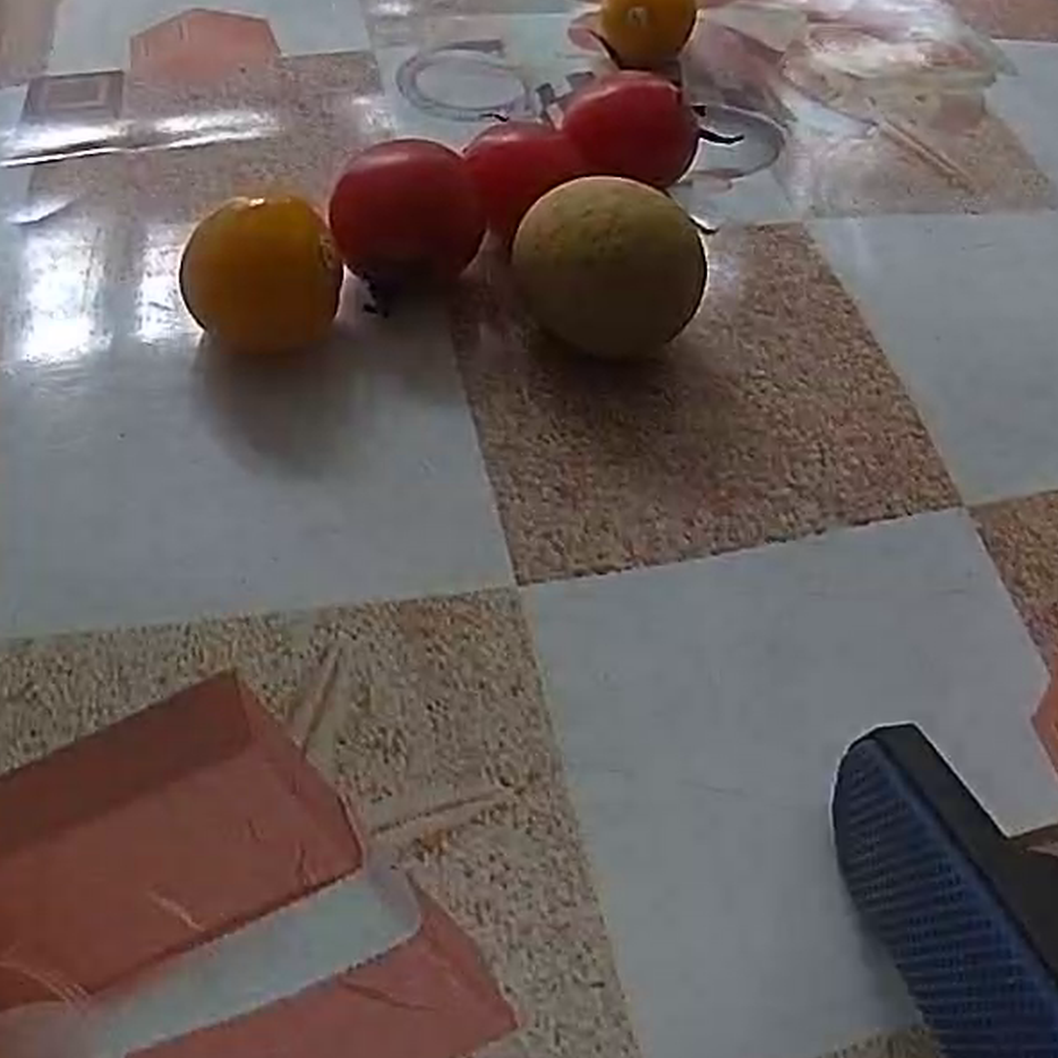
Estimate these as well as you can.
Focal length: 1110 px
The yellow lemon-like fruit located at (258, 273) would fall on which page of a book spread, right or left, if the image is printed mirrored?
Right
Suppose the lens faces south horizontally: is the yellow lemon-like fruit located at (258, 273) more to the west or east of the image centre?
East
